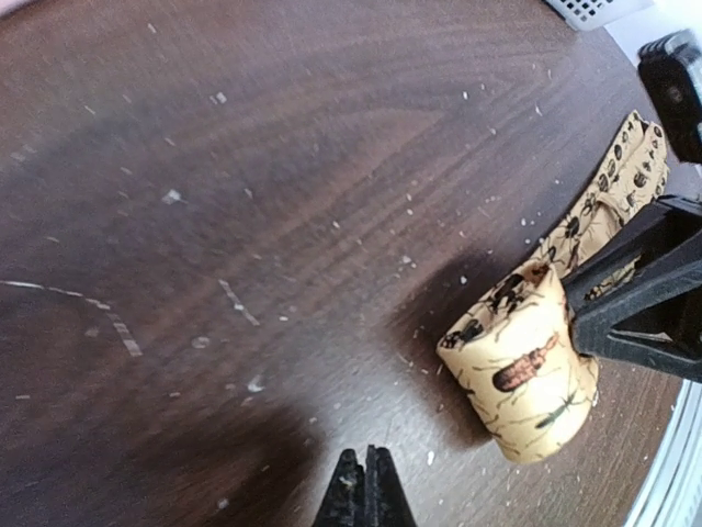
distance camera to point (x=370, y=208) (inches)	6
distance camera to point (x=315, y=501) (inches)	4
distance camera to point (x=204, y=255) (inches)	4
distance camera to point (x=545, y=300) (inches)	4
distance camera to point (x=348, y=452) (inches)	3
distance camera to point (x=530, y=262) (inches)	5
